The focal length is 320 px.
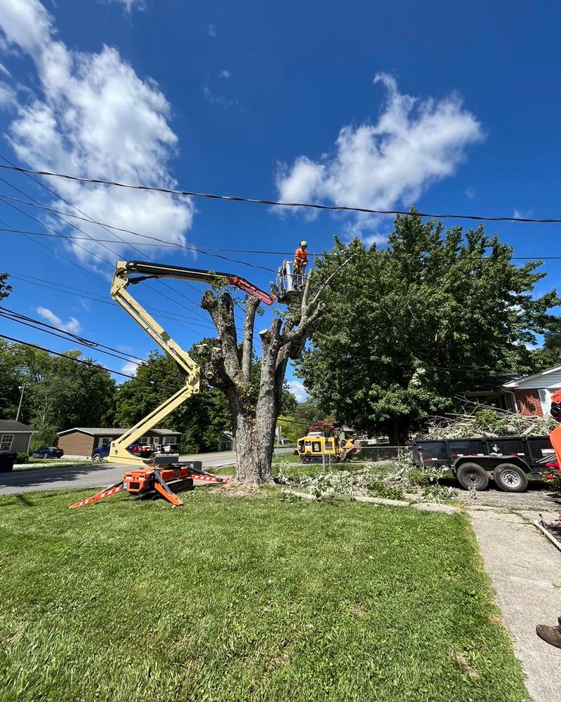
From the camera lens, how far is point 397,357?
19375mm

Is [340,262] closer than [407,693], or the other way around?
[407,693]

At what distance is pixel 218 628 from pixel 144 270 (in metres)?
9.90

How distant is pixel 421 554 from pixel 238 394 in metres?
6.89

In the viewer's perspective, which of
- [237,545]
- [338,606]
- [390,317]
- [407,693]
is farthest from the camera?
[390,317]

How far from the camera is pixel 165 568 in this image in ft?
13.2

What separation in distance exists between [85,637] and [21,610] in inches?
38.1

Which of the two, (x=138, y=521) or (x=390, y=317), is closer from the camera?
(x=138, y=521)

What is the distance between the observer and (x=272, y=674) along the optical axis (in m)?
2.29

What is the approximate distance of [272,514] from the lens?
673 centimetres

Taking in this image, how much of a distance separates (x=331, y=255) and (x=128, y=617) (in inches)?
885

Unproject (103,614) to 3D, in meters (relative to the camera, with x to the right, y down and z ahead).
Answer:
(-1.65, 2.45, 3.00)

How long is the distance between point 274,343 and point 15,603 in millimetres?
8122

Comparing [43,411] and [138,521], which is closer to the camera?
[138,521]

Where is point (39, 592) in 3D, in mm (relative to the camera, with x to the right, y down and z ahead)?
(-2553, 2564, 3424)

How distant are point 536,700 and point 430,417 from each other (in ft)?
53.6

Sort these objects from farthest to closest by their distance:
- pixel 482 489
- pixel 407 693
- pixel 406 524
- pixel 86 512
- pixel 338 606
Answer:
pixel 482 489
pixel 86 512
pixel 406 524
pixel 338 606
pixel 407 693

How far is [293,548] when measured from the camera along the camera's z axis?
15.4 ft

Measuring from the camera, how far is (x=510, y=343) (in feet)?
72.0

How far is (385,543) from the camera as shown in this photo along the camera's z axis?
4.91m

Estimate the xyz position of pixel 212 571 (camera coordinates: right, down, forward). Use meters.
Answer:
(-0.83, 2.68, 3.93)

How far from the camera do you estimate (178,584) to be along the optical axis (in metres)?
3.59

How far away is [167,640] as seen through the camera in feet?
8.63
